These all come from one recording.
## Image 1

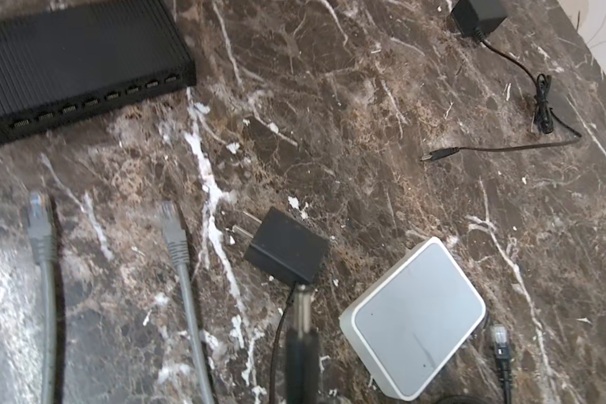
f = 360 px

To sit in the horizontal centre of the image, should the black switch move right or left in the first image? right
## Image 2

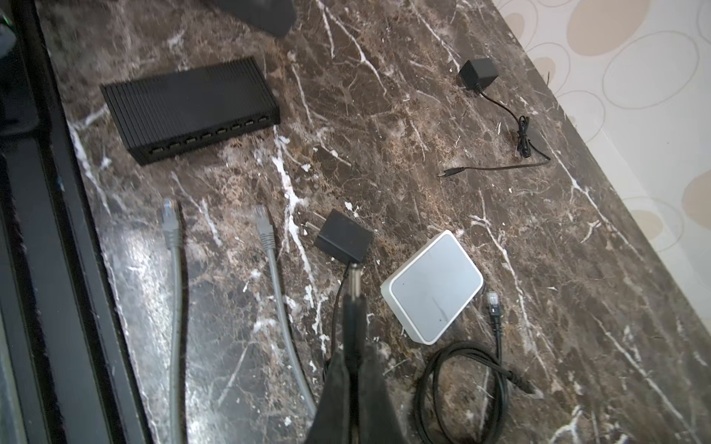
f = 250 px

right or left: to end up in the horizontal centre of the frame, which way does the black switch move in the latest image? right
